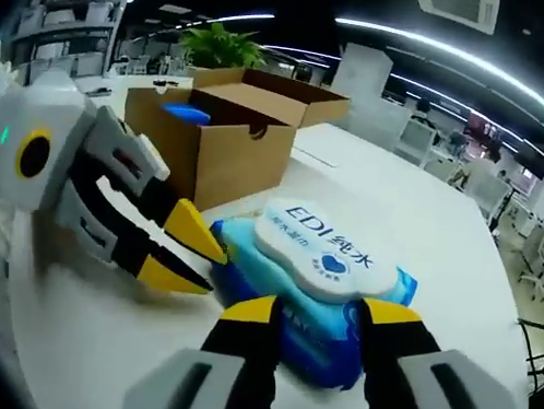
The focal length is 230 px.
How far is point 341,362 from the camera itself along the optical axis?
0.095 meters

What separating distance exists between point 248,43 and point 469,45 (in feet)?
10.842

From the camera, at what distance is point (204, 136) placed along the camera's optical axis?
0.196m

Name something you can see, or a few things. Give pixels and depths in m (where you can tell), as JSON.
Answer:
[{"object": "open cardboard shoe box", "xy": [217, 143], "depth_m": 0.213}, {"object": "blue soft wipes pack", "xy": [321, 259], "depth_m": 0.126}, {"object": "green plant", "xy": [222, 45], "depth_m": 0.733}, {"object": "white table", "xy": [74, 357]}]

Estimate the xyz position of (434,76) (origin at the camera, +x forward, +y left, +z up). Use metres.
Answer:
(3.464, -3.412, 2.839)

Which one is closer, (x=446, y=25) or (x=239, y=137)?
(x=239, y=137)

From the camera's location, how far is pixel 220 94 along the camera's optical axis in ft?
1.285

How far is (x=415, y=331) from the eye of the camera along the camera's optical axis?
0.066 meters

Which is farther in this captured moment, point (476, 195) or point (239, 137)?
point (476, 195)

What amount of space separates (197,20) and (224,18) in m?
0.789

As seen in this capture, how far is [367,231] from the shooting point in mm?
291

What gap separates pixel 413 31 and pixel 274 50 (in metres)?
3.133

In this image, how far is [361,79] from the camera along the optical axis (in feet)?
13.942

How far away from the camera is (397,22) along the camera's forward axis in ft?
7.467

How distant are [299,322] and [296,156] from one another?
0.404 metres

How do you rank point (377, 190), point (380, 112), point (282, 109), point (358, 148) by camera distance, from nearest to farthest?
point (282, 109), point (377, 190), point (358, 148), point (380, 112)

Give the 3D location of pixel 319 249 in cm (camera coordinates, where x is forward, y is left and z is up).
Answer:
(13.3, -2.8, -2.7)

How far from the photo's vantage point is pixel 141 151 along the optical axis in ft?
0.388
